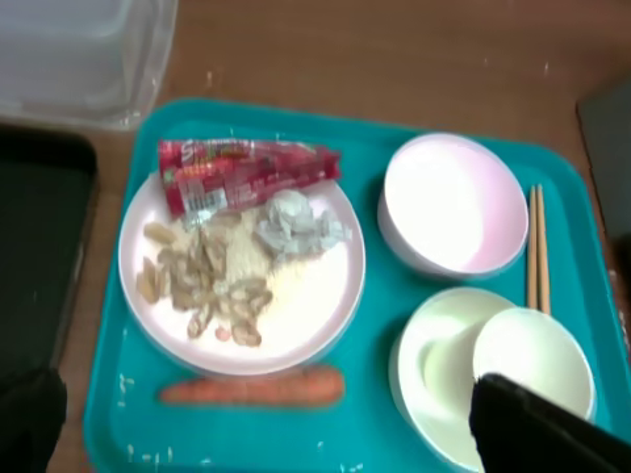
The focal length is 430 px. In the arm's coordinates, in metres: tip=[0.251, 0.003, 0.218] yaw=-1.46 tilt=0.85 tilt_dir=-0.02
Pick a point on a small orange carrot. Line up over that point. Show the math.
Small orange carrot: pixel (247, 386)
Spot straight below the gripper: (221, 401)
Offset right in the image ~ 0.017 m
Offset up in the image ~ 0.009 m
Image right, in the arm's axes = (cos(yaw), sin(yaw)) = (cos(-1.46), sin(-1.46)) = (0.111, -0.994)
Image up, in the arm's axes = (-sin(yaw), cos(yaw)) = (0.994, 0.111)
Move = offset right * image right + offset up * image up = 0.017 * (0.111, -0.994) + 0.009 * (0.994, 0.111) = (0.011, -0.016) m
New position = tip + move = (0.251, 0.003) + (0.011, -0.016) = (0.262, -0.013) m
Length of the move = sqrt(0.011**2 + (-0.016)**2) = 0.019 m
Already lined up (within 0.02 m)? 0.019 < 0.02, so yes
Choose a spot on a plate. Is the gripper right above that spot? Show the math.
Plate: pixel (324, 301)
Spot straight below the gripper: (221, 401)
Offset right in the image ~ 0.077 m
Offset up in the image ~ 0.074 m
Image right, in the arm's axes = (cos(yaw), sin(yaw)) = (cos(-1.46), sin(-1.46)) = (0.111, -0.994)
Image up, in the arm's axes = (-sin(yaw), cos(yaw)) = (0.994, 0.111)
Move = offset right * image right + offset up * image up = 0.077 * (0.111, -0.994) + 0.074 * (0.994, 0.111) = (0.082, -0.068) m
New position = tip + move = (0.251, 0.003) + (0.082, -0.068) = (0.333, -0.065) m
Length of the move = sqrt(0.082**2 + (-0.068)**2) = 0.107 m
Lined up (within 0.02 m)? 0.107 >= 0.02, so no
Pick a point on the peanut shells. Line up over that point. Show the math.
Peanut shells: pixel (197, 284)
Spot straight below the gripper: (221, 401)
Offset right in the image ~ -0.021 m
Offset up in the image ~ 0.078 m
Image right, in the arm's axes = (cos(yaw), sin(yaw)) = (cos(-1.46), sin(-1.46)) = (0.111, -0.994)
Image up, in the arm's axes = (-sin(yaw), cos(yaw)) = (0.994, 0.111)
Move = offset right * image right + offset up * image up = -0.021 * (0.111, -0.994) + 0.078 * (0.994, 0.111) = (0.075, 0.030) m
New position = tip + move = (0.251, 0.003) + (0.075, 0.030) = (0.326, 0.033) m
Length of the move = sqrt(0.075**2 + 0.030**2) = 0.081 m
Already lined up (within 0.02 m)? 0.081 >= 0.02, so no
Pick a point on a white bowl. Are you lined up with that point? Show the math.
White bowl: pixel (434, 361)
Spot straight below the gripper: (221, 401)
Offset right in the image ~ 0.149 m
Offset up in the image ~ 0.028 m
Image right, in the arm's axes = (cos(yaw), sin(yaw)) = (cos(-1.46), sin(-1.46)) = (0.111, -0.994)
Image up, in the arm's axes = (-sin(yaw), cos(yaw)) = (0.994, 0.111)
Move = offset right * image right + offset up * image up = 0.149 * (0.111, -0.994) + 0.028 * (0.994, 0.111) = (0.044, -0.145) m
New position = tip + move = (0.251, 0.003) + (0.044, -0.145) = (0.295, -0.142) m
Length of the move = sqrt(0.044**2 + (-0.145)**2) = 0.152 m
Lined up (within 0.02 m)? 0.152 >= 0.02, so no
